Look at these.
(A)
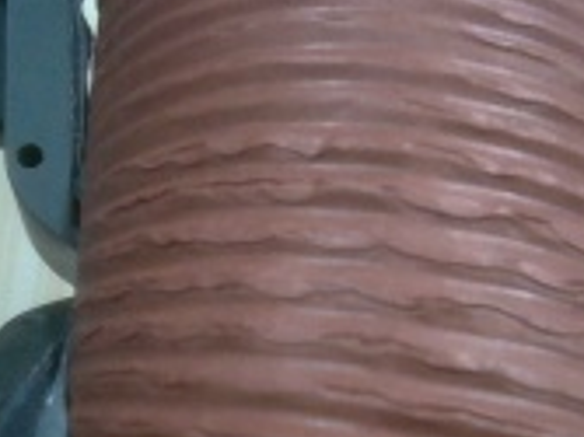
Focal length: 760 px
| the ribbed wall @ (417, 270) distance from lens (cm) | 5.4 |
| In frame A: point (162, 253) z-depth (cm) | 6.4 |
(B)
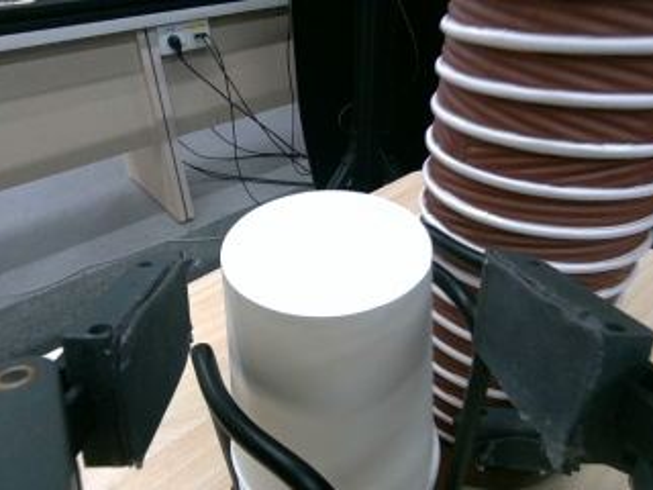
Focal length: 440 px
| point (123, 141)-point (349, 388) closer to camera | point (349, 388) |
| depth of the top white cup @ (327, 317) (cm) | 8.3 |
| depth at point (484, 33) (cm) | 13.1 |
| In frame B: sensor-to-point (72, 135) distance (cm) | 125.1 |
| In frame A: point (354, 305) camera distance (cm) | 5.4 |
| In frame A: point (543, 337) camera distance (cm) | 5.3 |
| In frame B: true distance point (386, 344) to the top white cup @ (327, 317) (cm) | 1.5 |
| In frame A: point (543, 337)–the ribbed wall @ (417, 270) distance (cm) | 1.0 |
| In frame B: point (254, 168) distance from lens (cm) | 190.2 |
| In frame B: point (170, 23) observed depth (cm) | 126.1 |
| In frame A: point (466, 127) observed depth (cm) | 5.9 |
